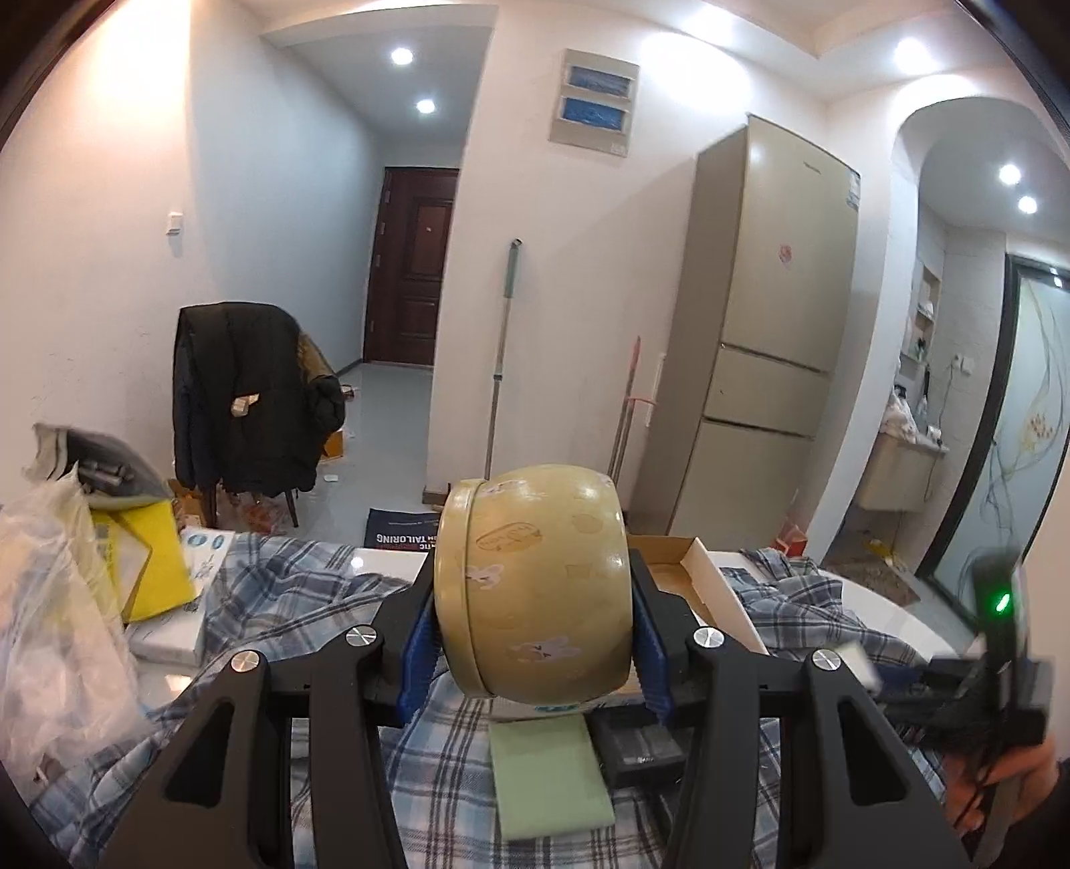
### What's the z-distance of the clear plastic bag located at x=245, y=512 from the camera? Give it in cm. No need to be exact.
143

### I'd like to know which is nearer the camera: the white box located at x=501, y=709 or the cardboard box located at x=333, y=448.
white box

